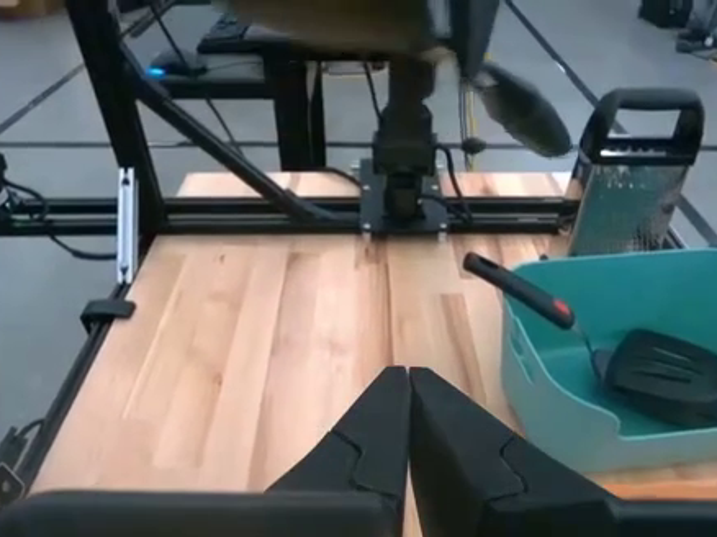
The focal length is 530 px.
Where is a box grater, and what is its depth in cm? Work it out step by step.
Position in the image: (632, 169)
Edges: (579, 158), (681, 187)
Span in pixels = √((681 − 579)² + (187 − 158)²) = 106 px
Actual span ≈ 11.9 cm
Distance = focal length × actual span / span in pixels = 530 × 11.9 / 106 = 59.5 cm
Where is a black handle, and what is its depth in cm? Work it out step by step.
Position in the image: (552, 308)
Edges: (465, 255), (573, 322)
Span in pixels = √((573 − 465)² + (322 − 255)²) = 127 px
Actual span ≈ 11.7 cm
Distance = focal length × actual span / span in pixels = 530 × 11.7 / 127 = 48.8 cm
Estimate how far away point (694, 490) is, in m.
0.416
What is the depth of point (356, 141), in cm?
291.4
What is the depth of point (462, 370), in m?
0.578
